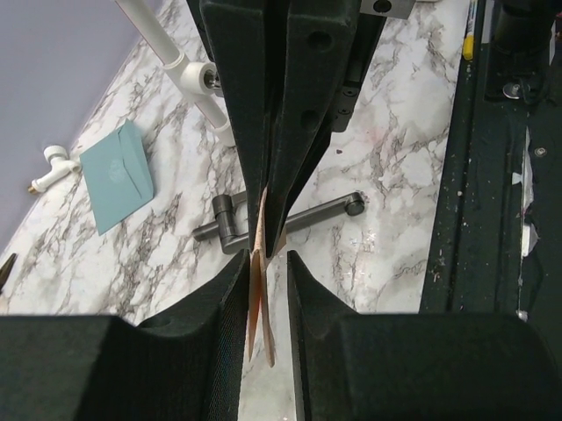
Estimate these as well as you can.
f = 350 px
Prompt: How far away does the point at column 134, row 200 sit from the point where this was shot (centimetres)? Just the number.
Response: 57.9

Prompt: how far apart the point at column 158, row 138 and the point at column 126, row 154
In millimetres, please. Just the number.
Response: 67

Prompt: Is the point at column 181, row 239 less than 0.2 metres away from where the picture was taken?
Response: no

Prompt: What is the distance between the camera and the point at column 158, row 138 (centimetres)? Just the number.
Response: 63.5

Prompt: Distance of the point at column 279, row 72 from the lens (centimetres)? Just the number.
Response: 13.2

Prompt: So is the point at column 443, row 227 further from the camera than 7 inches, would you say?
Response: yes

